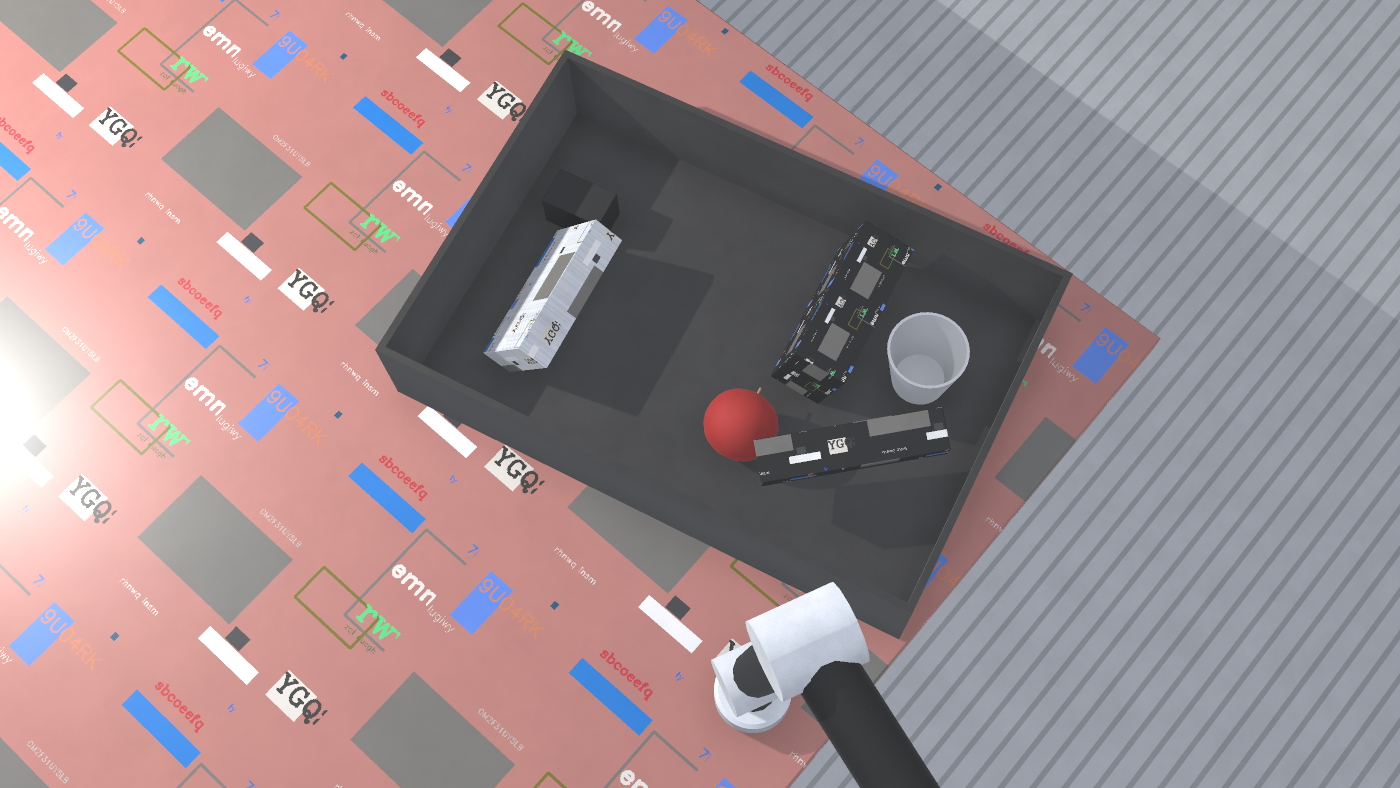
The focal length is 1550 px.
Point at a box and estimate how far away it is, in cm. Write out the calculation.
Position in the image: (842, 313)
Opposite edges: (800, 393), (885, 233)
Size in the image = √((885 - 800)² + (393 - 233)²) = 181 px
Real size ≈ 19.1 cm
Distance = focal length × real size / size in the image = 1550 × 19.1 / 181 = 163.6 cm
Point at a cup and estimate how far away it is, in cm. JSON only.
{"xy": [926, 356], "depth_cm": 168.9}
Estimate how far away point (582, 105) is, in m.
1.78
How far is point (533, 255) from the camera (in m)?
1.74
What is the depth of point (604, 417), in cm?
167.3
